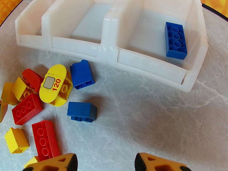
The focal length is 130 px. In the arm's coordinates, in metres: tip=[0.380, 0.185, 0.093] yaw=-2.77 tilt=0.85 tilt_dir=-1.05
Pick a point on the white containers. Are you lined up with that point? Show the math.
White containers: pixel (149, 63)
Where the gripper would land if lowered straight down: (116, 147)
Error right in the image ≈ 0.049 m
Error up in the image ≈ 0.098 m
Image right, in the arm's axes = (cos(yaw), sin(yaw)) = (cos(-2.77), sin(-2.77)) = (-0.932, -0.363)
Image up, in the arm's axes = (-sin(yaw), cos(yaw)) = (0.363, -0.932)
Move = error right × image right + error up × image up = 0.049 × (-0.932, -0.363) + 0.098 × (0.363, -0.932) = (-0.010, -0.109) m
Target = tip + move = (0.380, 0.185) + (-0.010, -0.109) = (0.370, 0.076) m
Length of the move = √((-0.010)² + (-0.109)²) = 0.109 m
Lined up (within 0.02 m)? 0.109 ≥ 0.02, so no
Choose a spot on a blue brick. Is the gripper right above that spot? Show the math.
Blue brick: pixel (176, 40)
Where the gripper would land if lowered straight down: (116, 147)
Error right in the image ≈ 0.107 m
Error up in the image ≈ 0.147 m
Image right, in the arm's axes = (cos(yaw), sin(yaw)) = (cos(-2.77), sin(-2.77)) = (-0.932, -0.363)
Image up, in the arm's axes = (-sin(yaw), cos(yaw)) = (0.363, -0.932)
Move = error right × image right + error up × image up = 0.107 × (-0.932, -0.363) + 0.147 × (0.363, -0.932) = (-0.046, -0.176) m
Target = tip + move = (0.380, 0.185) + (-0.046, -0.176) = (0.334, 0.009) m
Length of the move = √((-0.046)² + (-0.176)²) = 0.182 m
Lined up (within 0.02 m)? 0.182 ≥ 0.02, so no
